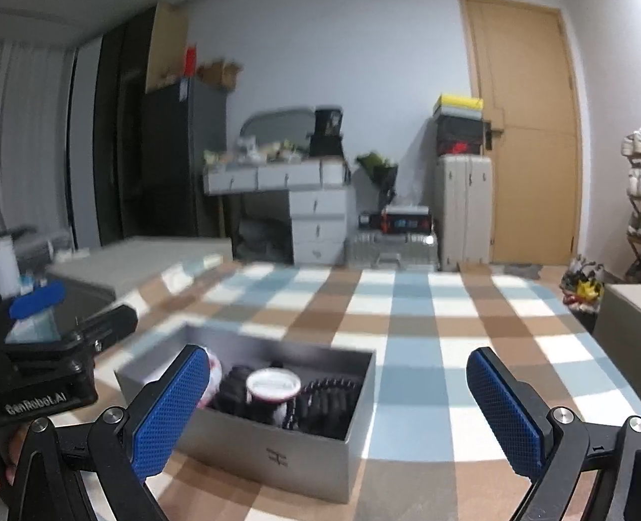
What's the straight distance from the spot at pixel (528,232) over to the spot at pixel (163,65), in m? 3.19 m
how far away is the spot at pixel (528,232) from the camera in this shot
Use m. 1.89 m
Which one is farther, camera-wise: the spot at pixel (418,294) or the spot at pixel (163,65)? the spot at pixel (163,65)
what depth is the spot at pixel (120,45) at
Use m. 1.86 m
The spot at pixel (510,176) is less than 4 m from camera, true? yes
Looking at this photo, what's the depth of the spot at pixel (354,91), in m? 1.95 m
